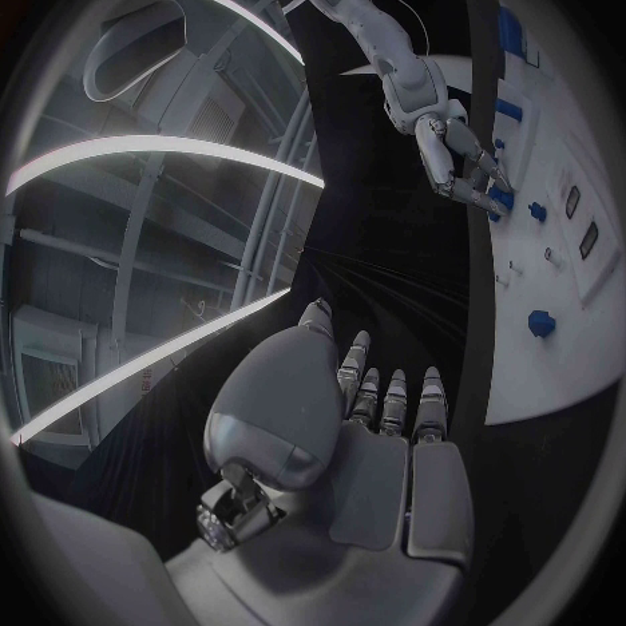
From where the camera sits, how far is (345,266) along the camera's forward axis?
1.29m

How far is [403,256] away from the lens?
1.09 metres

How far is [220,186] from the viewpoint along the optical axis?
6.650 feet

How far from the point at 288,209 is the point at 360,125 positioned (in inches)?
84.48

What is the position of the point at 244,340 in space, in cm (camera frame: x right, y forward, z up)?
(-42.4, 107.9, -13.6)

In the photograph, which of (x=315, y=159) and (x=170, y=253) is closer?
(x=170, y=253)

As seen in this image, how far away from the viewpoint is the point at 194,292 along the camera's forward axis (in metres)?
2.21

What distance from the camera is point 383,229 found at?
122.4 centimetres

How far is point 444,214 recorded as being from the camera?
38.87 inches

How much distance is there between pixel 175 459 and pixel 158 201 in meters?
1.99

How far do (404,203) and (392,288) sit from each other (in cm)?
57.4

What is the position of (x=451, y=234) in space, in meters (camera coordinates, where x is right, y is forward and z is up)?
(0.894, 0.942, 0.403)

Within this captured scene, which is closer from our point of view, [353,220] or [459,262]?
[459,262]

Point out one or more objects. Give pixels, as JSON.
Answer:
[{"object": "board", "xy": [566, 189]}]

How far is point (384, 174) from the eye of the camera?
4.126ft

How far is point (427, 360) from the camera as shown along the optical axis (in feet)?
2.80

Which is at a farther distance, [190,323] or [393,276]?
[190,323]

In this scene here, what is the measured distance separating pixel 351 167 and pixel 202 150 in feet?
4.05
